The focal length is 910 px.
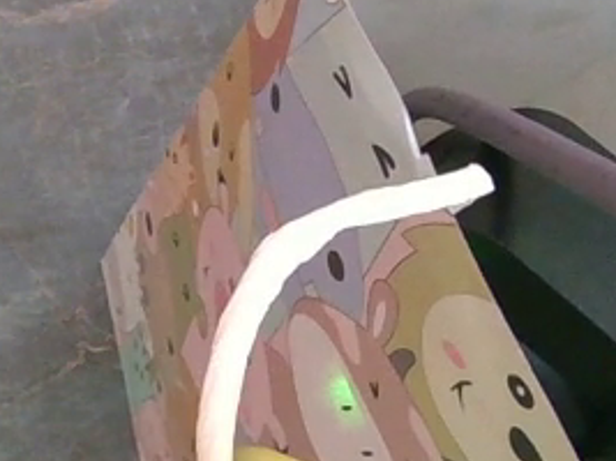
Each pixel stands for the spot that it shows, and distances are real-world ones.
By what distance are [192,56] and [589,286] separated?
320mm

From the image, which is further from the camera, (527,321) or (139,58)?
(139,58)

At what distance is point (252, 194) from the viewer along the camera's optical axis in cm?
20.6

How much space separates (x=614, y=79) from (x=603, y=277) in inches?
3.97

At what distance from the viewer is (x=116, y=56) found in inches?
16.96

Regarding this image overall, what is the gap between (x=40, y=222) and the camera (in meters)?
0.386

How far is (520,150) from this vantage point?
6.60 inches

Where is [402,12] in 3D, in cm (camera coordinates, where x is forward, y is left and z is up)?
(21.5, -2.2, 5.2)

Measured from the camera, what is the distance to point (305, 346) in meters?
0.201

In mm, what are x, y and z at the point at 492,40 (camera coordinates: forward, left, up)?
(233, -46, 48)

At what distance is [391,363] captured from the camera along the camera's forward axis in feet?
0.579

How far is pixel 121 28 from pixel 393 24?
250 millimetres

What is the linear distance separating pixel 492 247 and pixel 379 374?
1.39 inches

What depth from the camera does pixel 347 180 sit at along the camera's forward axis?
0.169 m

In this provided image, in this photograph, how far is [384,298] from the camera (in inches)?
6.74

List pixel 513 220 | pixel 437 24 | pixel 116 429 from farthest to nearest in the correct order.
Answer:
pixel 116 429 → pixel 437 24 → pixel 513 220

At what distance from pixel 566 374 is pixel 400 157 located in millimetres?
56

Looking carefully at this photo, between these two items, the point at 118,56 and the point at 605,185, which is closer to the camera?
the point at 605,185

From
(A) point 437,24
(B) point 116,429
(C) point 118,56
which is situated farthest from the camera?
(C) point 118,56

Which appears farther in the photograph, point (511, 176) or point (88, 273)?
point (88, 273)

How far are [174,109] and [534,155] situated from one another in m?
0.292

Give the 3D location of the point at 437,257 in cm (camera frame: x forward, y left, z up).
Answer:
(15.5, -2.1, -0.4)

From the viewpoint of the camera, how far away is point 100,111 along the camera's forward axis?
417mm
